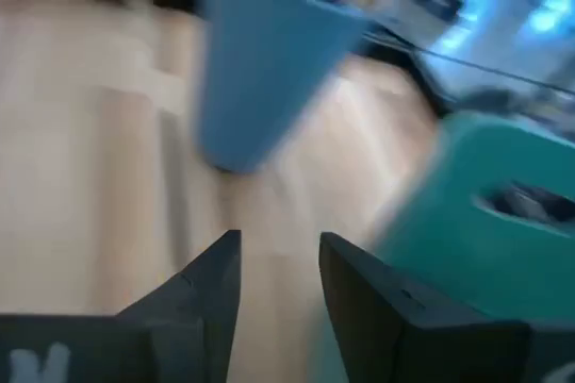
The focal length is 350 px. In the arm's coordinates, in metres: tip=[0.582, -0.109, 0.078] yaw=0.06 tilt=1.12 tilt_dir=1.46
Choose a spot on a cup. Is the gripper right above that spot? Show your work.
Cup: pixel (266, 73)
Where the gripper would land: (220, 337)
Gap right in the picture: about -0.008 m, after correcting for the viewing angle (in raw pixels, the point is right of the landing spot)
Gap up in the picture: about 0.090 m
Picture right, in the arm's axes = (cos(yaw), sin(yaw)) = (cos(0.06), sin(0.06)) = (0.998, 0.060)
Picture up, in the arm's axes = (-sin(yaw), cos(yaw)) = (-0.060, 0.998)
Move = gap right * picture right + gap up * picture up = -0.008 * (0.998, 0.060) + 0.090 * (-0.060, 0.998) = (-0.013, 0.089) m
New position = tip + move = (0.582, -0.109) + (-0.013, 0.089) = (0.569, -0.020) m
Distance to move = sqrt((-0.013)^2 + 0.089^2) = 0.090 m
Lined up (within 0.02 m)? 0.090 >= 0.02, so no
